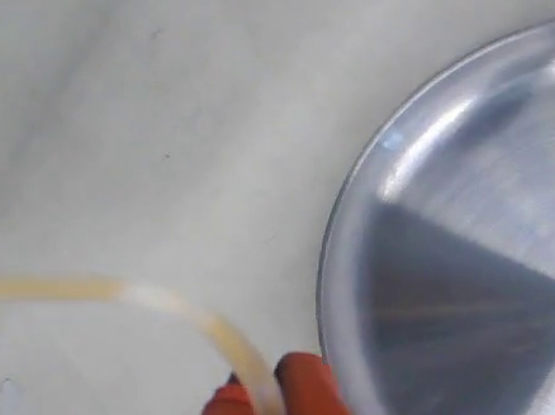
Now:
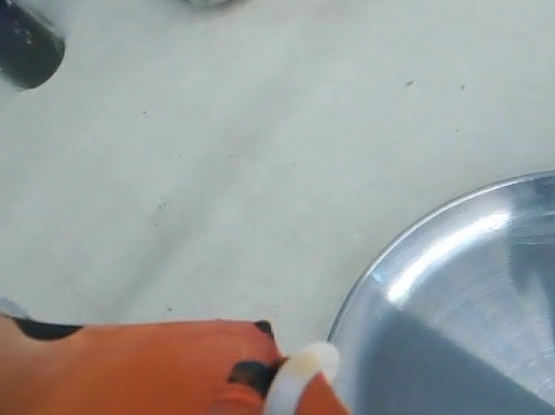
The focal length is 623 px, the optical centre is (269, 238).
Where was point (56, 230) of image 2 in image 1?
[40, 60]
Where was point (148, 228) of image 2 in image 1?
[140, 62]
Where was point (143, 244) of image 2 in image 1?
[136, 81]
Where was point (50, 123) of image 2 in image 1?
out of view
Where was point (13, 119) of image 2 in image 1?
out of view
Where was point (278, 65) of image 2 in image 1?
out of view
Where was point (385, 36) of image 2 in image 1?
out of view
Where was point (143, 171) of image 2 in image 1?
out of view
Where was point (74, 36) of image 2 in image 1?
out of view
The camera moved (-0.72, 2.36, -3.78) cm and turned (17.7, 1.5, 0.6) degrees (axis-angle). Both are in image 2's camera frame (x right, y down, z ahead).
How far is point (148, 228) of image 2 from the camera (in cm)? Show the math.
In image 1: (140, 62)
Lens distortion: small
With the camera's turn undone = (140, 62) rotated by (-17.7, -1.5, -0.6) degrees = (127, 260)
Disparity in y = 260 - 228 = 32 px
Pixels from centre = 260 - 238 = 22 px
Depth = (focal length × move down - pixels from centre × move ahead) / disparity = (623 × 2.36 - 22 × (-3.78)) / 32 = (1470.28 - (-83.16)) / 32 = 1553.44 / 32 = 48.5 cm
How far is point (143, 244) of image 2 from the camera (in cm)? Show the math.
In image 1: (136, 81)
Lens distortion: small
With the camera's turn undone = (136, 81) rotated by (-17.7, -1.5, -0.6) degrees = (122, 278)
Disparity in y = 278 - 244 = 34 px
Pixels from centre = 278 - 238 = 40 px
Depth = (focal length × move down - pixels from centre × move ahead) / disparity = (623 × 2.36 - 40 × (-3.78)) / 34 = (1470.28 - (-151.2)) / 34 = 1621.48 / 34 = 47.7 cm
